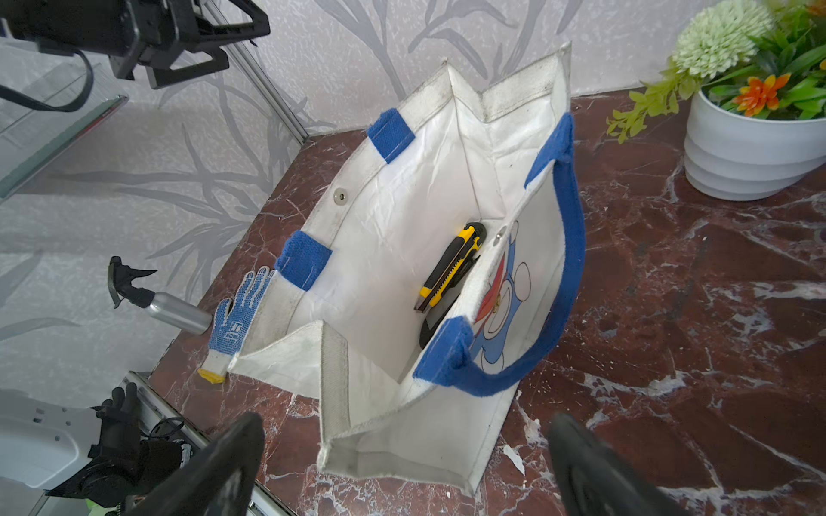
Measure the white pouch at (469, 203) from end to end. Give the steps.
Physical span ≈ 29.4 cm
Edges: (322, 471), (552, 54)
Span in the image = √((552 - 322)² + (471 - 54)²) = 476 px
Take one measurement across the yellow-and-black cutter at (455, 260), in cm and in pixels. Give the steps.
Physical span ≈ 15.1 cm
Edges: (422, 311), (481, 223)
Span in the image = √((481 - 422)² + (311 - 223)²) = 106 px
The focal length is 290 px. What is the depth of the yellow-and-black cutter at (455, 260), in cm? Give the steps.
Depth = focal length · physical span / span in the image = 290 · 15.1 / 106 = 41.3 cm
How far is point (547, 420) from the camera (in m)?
0.304
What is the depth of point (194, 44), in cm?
21.8
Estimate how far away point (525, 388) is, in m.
0.327
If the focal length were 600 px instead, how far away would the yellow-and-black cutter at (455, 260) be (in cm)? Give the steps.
Depth = focal length · physical span / span in the image = 600 · 15.1 / 106 = 85.5 cm
